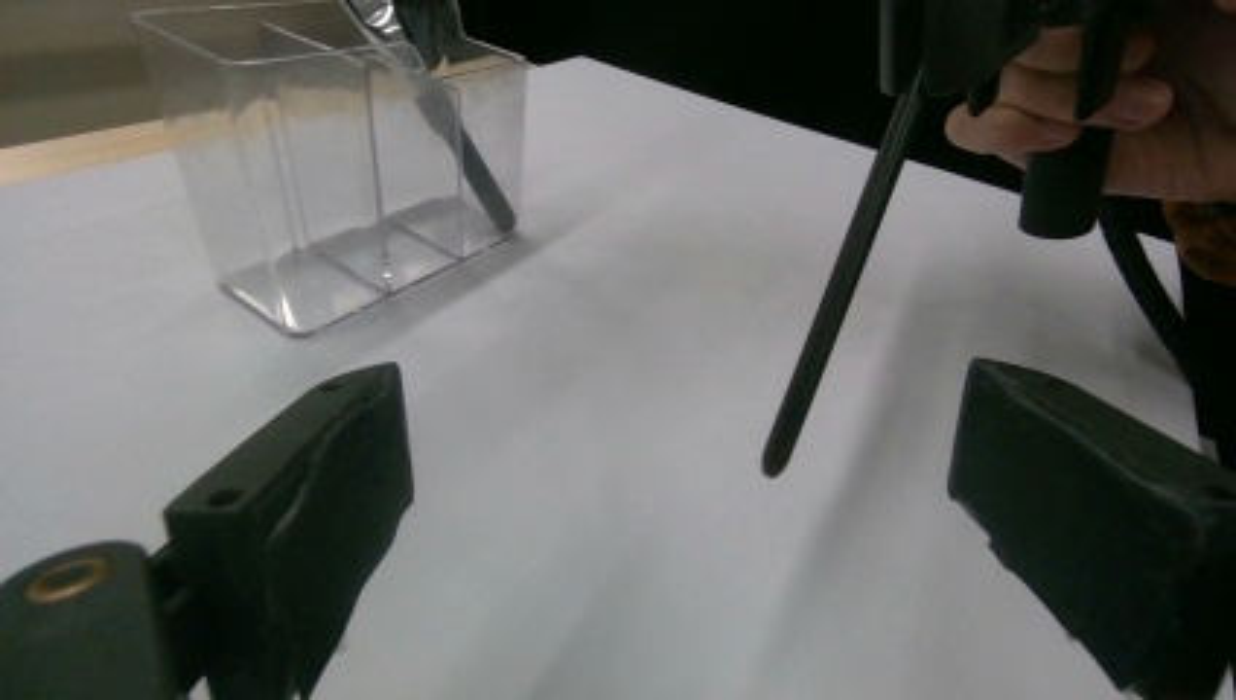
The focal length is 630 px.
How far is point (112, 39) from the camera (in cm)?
114.9
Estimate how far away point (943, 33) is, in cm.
12.0
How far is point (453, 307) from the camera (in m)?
0.268
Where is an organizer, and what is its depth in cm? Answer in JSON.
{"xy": [333, 144], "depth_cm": 21.1}
